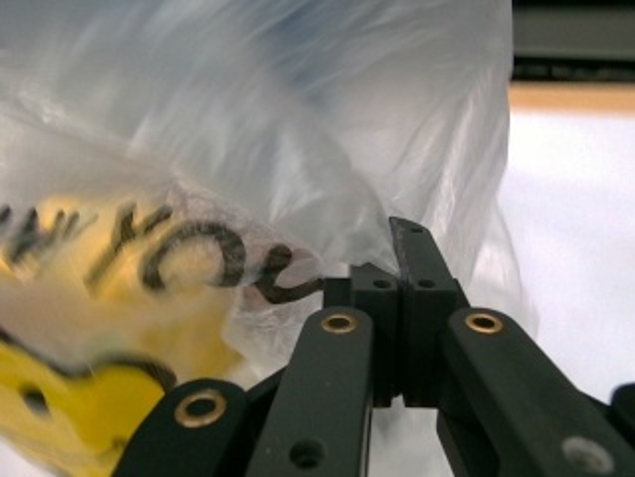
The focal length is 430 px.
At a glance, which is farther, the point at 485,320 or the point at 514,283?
the point at 514,283

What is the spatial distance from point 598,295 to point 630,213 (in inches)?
3.10

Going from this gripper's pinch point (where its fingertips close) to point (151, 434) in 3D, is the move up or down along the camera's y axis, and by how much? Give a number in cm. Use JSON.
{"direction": "down", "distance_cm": 1.8}

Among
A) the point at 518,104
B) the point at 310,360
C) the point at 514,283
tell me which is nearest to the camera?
the point at 310,360

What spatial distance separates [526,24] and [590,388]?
61.25 inches

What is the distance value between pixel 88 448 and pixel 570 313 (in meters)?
0.225

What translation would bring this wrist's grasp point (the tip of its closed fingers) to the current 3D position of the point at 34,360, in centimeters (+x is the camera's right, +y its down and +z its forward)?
(-10.3, 3.1, 2.5)

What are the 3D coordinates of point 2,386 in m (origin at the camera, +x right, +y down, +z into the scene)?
(-0.101, 0.048, 0.145)

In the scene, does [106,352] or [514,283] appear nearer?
[106,352]

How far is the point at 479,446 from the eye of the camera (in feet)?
0.219

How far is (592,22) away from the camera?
131.1 cm

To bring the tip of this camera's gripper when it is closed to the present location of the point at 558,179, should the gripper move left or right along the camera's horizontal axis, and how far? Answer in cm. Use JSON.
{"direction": "right", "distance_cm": 16.0}

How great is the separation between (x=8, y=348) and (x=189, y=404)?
114 millimetres

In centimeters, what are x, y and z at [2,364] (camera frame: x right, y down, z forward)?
(-9.9, 4.0, 14.3)

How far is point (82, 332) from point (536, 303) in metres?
0.215

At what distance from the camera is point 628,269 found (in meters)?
0.235

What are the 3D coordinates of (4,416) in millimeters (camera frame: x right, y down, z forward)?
(-110, 63, 160)

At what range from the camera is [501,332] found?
0.224 ft

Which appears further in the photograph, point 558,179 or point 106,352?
point 558,179

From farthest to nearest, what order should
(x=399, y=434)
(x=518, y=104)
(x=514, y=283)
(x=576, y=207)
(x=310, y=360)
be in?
(x=518, y=104)
(x=576, y=207)
(x=514, y=283)
(x=399, y=434)
(x=310, y=360)

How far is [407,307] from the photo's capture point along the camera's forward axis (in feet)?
0.268

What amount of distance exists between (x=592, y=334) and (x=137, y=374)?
8.24 inches

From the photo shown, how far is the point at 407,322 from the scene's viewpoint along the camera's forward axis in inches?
3.20

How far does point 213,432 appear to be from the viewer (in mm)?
54

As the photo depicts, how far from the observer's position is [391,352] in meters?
0.083

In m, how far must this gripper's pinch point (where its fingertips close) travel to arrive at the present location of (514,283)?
0.161

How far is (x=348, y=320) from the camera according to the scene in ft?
0.245
